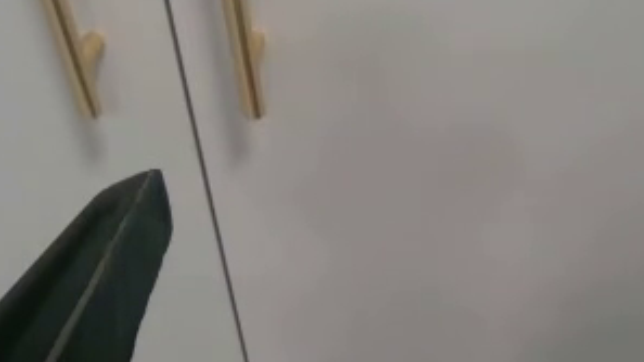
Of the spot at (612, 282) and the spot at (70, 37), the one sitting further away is the spot at (612, 282).
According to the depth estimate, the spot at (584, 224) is 37 centimetres from the camera.
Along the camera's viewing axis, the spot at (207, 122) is 35 centimetres out.
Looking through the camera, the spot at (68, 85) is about 34 centimetres away.
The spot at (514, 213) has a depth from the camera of 37 centimetres.
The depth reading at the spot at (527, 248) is 39 centimetres.
